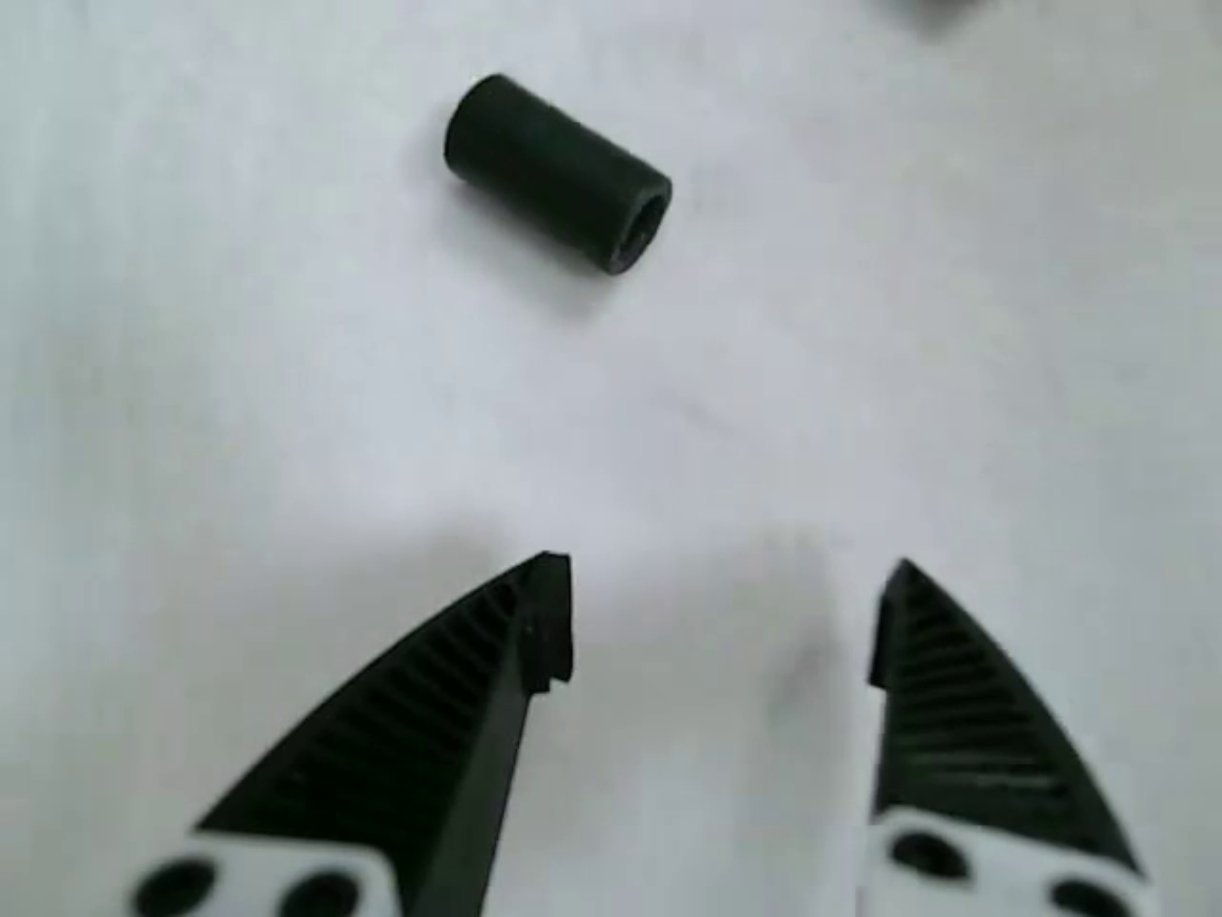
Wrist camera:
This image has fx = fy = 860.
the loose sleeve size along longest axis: 37 millimetres
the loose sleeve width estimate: 15 millimetres
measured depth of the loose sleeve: 133 millimetres
